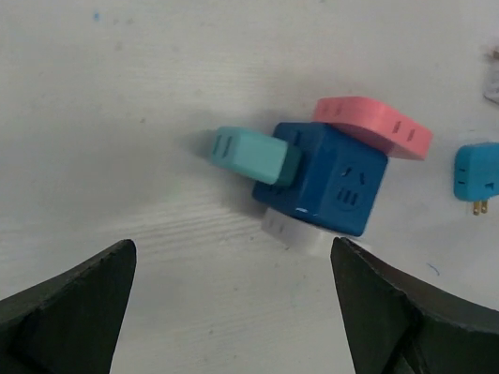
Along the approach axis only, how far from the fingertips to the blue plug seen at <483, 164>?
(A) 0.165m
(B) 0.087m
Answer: A
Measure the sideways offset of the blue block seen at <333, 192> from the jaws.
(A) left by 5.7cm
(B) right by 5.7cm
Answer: B
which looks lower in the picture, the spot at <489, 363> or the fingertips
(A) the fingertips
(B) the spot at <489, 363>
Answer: B
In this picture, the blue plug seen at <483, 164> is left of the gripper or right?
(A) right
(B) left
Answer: A
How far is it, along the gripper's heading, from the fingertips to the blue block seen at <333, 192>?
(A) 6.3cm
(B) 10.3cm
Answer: A
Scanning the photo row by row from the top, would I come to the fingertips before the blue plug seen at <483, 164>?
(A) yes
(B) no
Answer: B
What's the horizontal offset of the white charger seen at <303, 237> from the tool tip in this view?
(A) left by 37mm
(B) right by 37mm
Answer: B
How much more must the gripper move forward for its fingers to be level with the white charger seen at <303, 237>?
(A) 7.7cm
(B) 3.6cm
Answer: B
